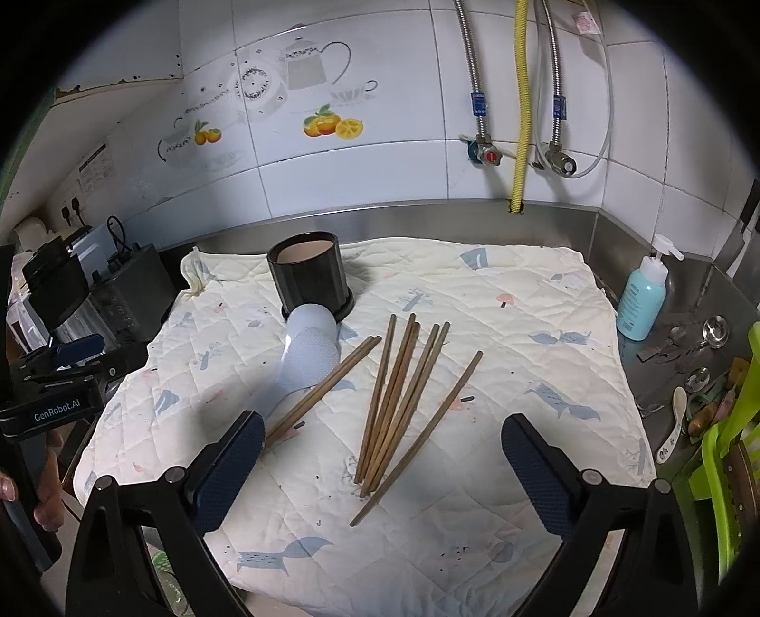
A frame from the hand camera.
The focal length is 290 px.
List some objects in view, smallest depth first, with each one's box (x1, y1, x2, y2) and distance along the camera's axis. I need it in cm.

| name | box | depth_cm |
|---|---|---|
| white quilted mat | [75, 239, 655, 617] | 18.8 |
| wooden chopstick | [360, 324, 440, 497] | 23.7 |
| wooden chopstick | [354, 314, 397, 484] | 25.2 |
| wooden chopstick | [369, 321, 450, 492] | 28.7 |
| wooden chopstick | [367, 313, 416, 467] | 29.2 |
| wooden chopstick | [265, 337, 382, 448] | 31.7 |
| black cup | [267, 231, 355, 322] | 35.3 |

